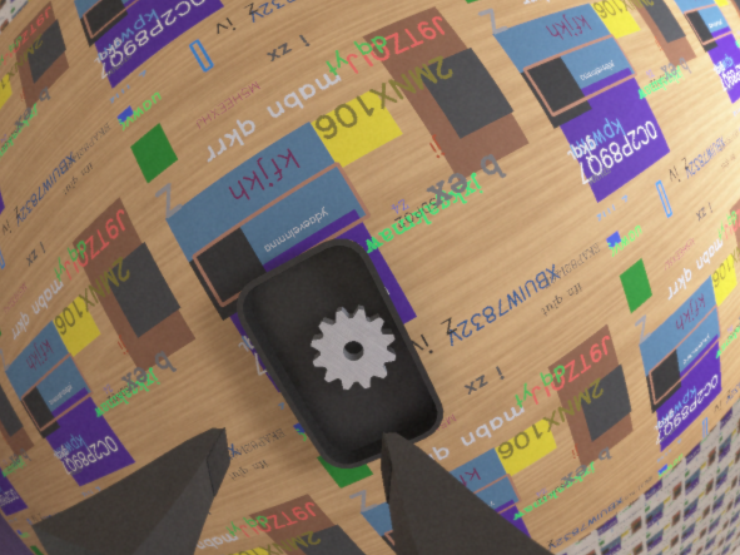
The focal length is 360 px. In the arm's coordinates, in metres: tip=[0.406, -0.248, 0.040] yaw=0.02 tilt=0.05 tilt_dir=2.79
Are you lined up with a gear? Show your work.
Gear: at (348, 361)
Where the gripper would land: (325, 359)
Offset right in the picture: about 0.015 m
Offset up in the picture: about -0.001 m
Picture right, in the arm's axes = (cos(yaw), sin(yaw)) = (cos(0.02), sin(0.02)) = (1.000, 0.020)
Picture up, in the arm's axes = (-sin(yaw), cos(yaw)) = (-0.020, 1.000)
Move = offset right * picture right + offset up * picture up = 0.015 * (1.000, 0.020) + (-0.001) * (-0.020, 1.000) = (0.015, -0.001) m
Goal = tip + move = (0.406, -0.248) + (0.015, -0.001) = (0.421, -0.249) m
Distance to move = sqrt(0.015^2 + (-0.001)^2) = 0.015 m
Lined up (within 0.02 m)? 0.015 < 0.02, so yes
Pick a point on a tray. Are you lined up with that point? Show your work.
Tray: at (289, 353)
Where the gripper would land: (325, 359)
Offset right in the picture: about -0.027 m
Offset up in the picture: about -0.002 m
Picture right, in the arm's axes = (cos(yaw), sin(yaw)) = (cos(0.02), sin(0.02)) = (1.000, 0.020)
Picture up, in the arm's axes = (-sin(yaw), cos(yaw)) = (-0.020, 1.000)
Move = offset right * picture right + offset up * picture up = -0.027 * (1.000, 0.020) + (-0.002) * (-0.020, 1.000) = (-0.027, -0.003) m
Goal = tip + move = (0.406, -0.248) + (-0.027, -0.003) = (0.379, -0.251) m
Distance to move = sqrt((-0.027)^2 + (-0.003)^2) = 0.027 m
Lined up (within 0.02 m)? 0.027 >= 0.02, so no
